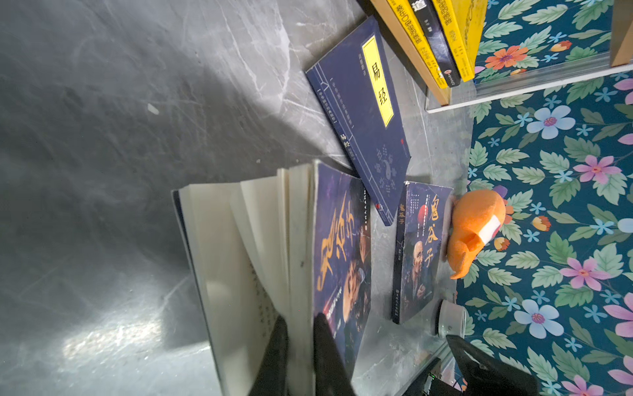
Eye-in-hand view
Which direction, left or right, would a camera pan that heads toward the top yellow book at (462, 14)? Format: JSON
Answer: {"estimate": "right"}
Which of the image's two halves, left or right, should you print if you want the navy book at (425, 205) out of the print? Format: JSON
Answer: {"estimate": "left"}
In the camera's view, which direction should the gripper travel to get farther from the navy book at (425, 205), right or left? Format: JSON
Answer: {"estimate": "left"}
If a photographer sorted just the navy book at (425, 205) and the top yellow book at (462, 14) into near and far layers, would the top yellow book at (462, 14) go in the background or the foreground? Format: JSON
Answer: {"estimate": "the foreground"}
